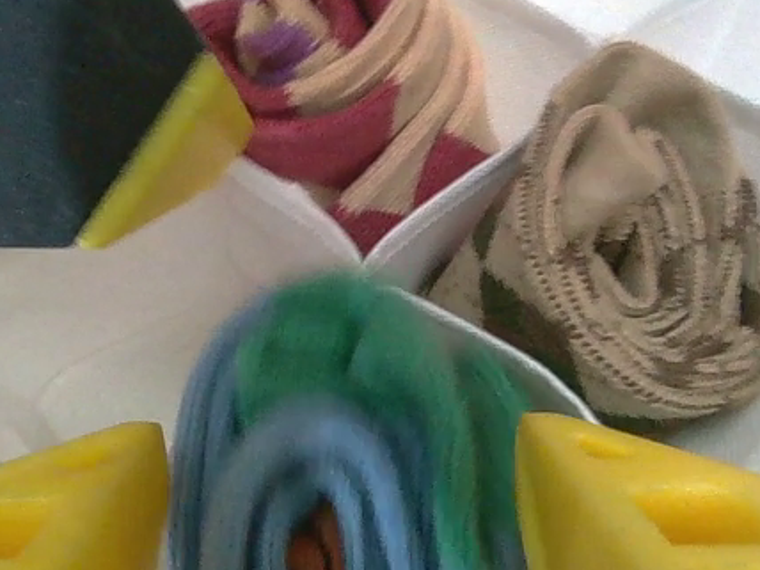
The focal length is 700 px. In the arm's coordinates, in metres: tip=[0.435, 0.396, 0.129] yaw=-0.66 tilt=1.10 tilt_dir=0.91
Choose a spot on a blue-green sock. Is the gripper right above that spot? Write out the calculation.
Blue-green sock: at (341, 459)
Where the gripper would land: (338, 488)
Gap right in the picture: about 0.001 m
Gap up in the picture: about 0.004 m
Picture right, in the arm's axes = (cos(yaw), sin(yaw)) = (cos(-0.66), sin(-0.66)) = (0.790, -0.613)
Picture up, in the arm's axes = (-sin(yaw), cos(yaw)) = (0.613, 0.790)
Move = gap right * picture right + gap up * picture up = 0.001 * (0.790, -0.613) + 0.004 * (0.613, 0.790) = (0.003, 0.003) m
Target = tip + move = (0.435, 0.396) + (0.003, 0.003) = (0.438, 0.399) m
Length of the move = sqrt(0.003^2 + 0.003^2) = 0.004 m
Lined up (within 0.02 m)? 0.004 < 0.02, so yes
